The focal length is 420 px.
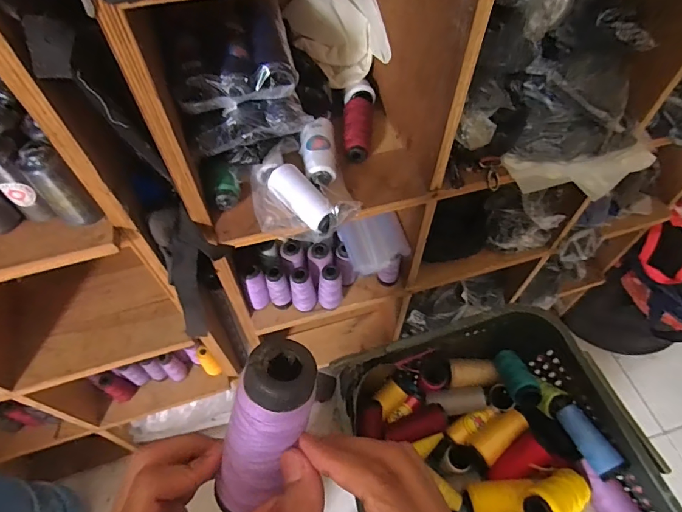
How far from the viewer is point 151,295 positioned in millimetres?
874

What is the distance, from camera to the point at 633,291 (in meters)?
1.158

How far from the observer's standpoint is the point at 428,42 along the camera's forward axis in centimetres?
51.1

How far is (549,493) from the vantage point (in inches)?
22.68

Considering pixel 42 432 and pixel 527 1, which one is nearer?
pixel 527 1

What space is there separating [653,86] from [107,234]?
76.6 centimetres

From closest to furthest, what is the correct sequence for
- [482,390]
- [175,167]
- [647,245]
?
[175,167] < [482,390] < [647,245]

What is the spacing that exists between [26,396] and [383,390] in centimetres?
64.6

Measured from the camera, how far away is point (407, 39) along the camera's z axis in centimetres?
56.9

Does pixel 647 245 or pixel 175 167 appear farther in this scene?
pixel 647 245

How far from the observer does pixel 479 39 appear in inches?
17.00

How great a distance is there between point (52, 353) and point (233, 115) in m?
0.597

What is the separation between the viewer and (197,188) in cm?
52.2

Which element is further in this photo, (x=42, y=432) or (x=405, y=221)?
(x=42, y=432)

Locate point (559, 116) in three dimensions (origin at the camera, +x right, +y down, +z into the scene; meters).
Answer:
(0.327, -0.209, 0.621)

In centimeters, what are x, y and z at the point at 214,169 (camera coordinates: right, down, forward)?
(-17.1, -11.6, 56.1)

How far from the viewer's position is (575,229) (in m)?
0.867

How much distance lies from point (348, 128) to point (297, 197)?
0.155 m

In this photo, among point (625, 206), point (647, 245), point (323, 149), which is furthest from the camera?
point (647, 245)

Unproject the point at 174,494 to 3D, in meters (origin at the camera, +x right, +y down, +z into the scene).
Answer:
(-0.083, 0.118, 0.206)

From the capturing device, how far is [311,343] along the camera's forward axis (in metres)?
1.151

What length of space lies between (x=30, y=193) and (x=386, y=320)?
82.7cm

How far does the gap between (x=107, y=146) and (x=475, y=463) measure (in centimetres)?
71.8
